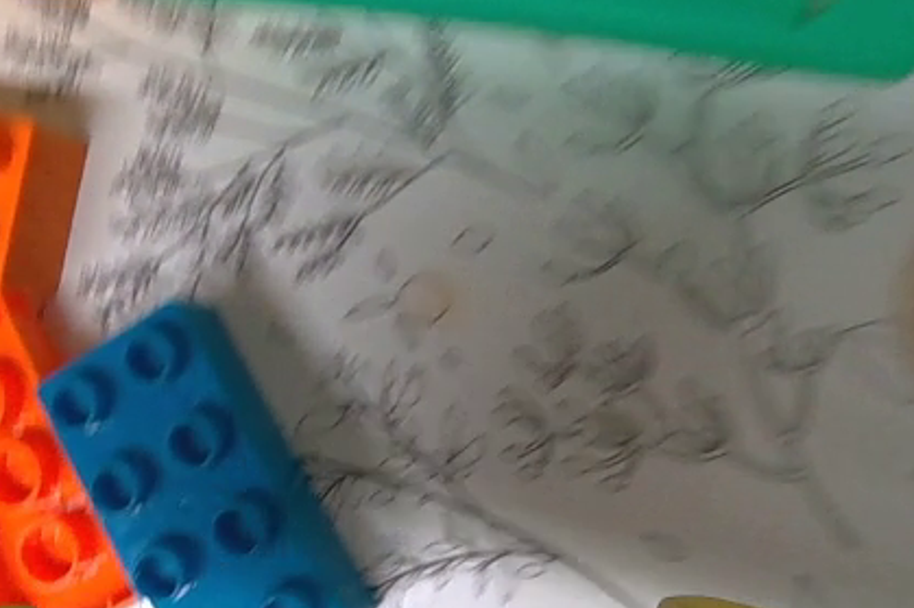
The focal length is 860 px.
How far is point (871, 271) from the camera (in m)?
0.138
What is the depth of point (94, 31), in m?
0.174
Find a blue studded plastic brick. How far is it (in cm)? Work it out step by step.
Pixel: (219, 530)
Endpoints: (117, 548), (291, 453)
Apparent size = √((291 − 117)² + (548 − 453)²) = 198 px
Actual size ≈ 3.4 cm
Distance = focal length × actual size / apparent size = 860 × 3.4 / 198 = 14.8 cm
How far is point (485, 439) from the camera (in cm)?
15.1
